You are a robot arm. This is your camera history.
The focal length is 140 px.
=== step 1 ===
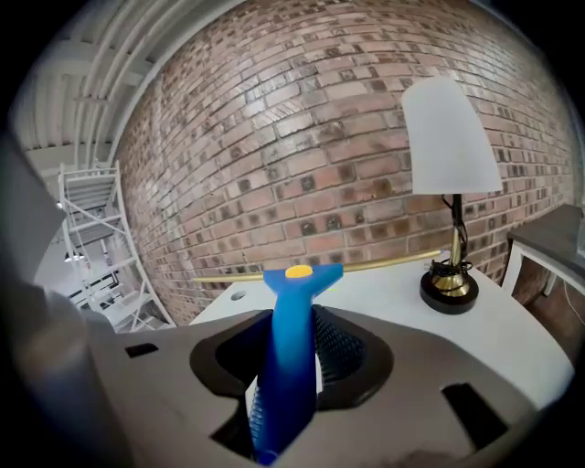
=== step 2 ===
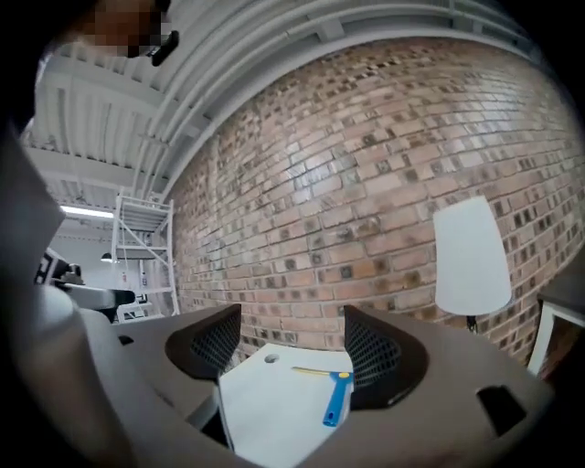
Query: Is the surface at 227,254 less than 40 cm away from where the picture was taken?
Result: no
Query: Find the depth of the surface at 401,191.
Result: approximately 36 cm
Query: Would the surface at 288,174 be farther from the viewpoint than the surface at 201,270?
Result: no
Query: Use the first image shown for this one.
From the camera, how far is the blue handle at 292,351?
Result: approximately 7 cm
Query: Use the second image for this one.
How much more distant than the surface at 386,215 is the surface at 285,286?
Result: approximately 14 cm
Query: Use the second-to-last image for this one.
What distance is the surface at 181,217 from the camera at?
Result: approximately 55 cm
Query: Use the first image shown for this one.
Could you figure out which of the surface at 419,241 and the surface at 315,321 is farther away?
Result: the surface at 419,241
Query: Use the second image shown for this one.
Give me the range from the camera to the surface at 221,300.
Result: approximately 72 cm
